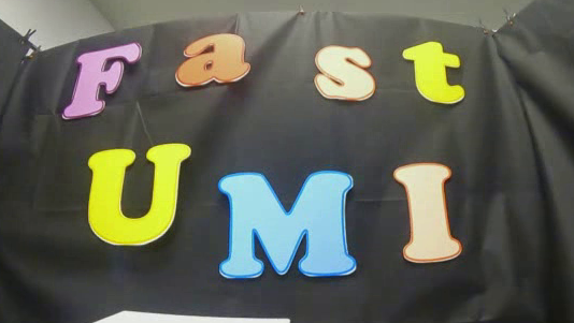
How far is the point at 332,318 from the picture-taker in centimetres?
75.1

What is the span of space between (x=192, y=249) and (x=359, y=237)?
0.430 metres

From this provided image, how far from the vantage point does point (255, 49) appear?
110.8cm

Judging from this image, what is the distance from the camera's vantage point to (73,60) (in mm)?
1126

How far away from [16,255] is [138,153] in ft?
1.832

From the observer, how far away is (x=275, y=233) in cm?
84.4

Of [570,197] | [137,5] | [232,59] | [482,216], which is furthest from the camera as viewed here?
[137,5]

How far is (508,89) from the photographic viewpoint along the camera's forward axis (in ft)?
3.269

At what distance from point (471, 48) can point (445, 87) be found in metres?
0.308

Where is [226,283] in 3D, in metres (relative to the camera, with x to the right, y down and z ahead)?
(-0.155, 0.341, 0.797)

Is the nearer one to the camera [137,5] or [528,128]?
[528,128]

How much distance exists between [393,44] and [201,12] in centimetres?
192.2

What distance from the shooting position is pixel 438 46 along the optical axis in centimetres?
112.7

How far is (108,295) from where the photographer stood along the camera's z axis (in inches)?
30.87

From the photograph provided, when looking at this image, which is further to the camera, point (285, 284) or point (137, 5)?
point (137, 5)

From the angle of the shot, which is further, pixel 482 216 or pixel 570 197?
pixel 482 216

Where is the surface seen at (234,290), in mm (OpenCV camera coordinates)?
(-133, 357, 789)

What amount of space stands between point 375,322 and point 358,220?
29.9 cm

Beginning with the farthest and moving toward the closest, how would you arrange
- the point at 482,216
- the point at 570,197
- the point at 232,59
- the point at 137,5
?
the point at 137,5 → the point at 232,59 → the point at 482,216 → the point at 570,197

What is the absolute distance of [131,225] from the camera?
2.806ft

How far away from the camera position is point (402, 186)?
0.889 meters

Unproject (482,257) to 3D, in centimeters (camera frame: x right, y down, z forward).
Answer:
(52.9, 26.8, 78.8)

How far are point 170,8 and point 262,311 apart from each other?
8.663 feet
